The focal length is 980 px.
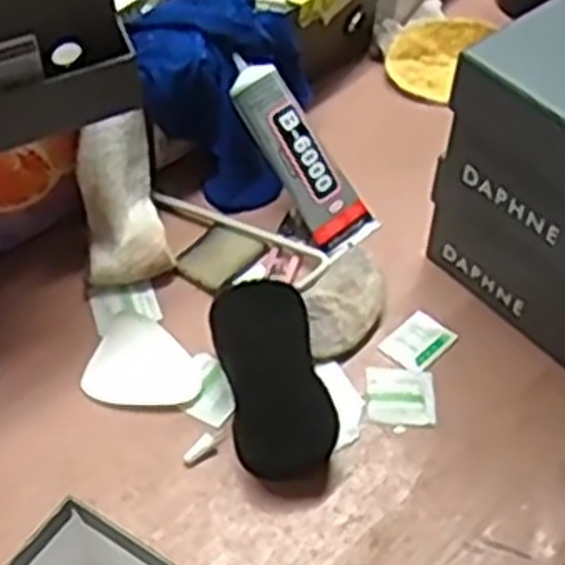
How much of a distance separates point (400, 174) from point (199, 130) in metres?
0.181

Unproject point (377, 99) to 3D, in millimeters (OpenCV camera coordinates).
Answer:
(78, -151, 839)

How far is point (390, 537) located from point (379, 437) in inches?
2.77

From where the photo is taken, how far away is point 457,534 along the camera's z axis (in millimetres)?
580

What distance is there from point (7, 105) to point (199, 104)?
170mm

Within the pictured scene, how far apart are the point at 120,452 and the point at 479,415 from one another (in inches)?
9.13

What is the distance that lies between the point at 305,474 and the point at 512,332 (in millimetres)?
182

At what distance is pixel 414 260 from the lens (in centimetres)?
72.1

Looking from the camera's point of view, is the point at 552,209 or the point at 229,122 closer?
the point at 552,209

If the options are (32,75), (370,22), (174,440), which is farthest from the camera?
(370,22)

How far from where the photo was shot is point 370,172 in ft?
2.690

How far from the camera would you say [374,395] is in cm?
64.3

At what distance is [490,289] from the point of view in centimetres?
68.2

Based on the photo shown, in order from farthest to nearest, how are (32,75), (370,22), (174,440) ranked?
1. (370,22)
2. (174,440)
3. (32,75)

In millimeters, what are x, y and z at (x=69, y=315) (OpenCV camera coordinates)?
(-148, 23, 679)

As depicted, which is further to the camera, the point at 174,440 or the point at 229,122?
the point at 229,122

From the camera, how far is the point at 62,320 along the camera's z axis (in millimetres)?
676

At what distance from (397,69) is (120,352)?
351 mm

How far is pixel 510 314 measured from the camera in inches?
26.56

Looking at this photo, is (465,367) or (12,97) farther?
(465,367)

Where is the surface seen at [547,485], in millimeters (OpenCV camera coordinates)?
(162, 124, 598)

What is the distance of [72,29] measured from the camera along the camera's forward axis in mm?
551

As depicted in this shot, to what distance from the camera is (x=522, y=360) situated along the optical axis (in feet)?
2.196
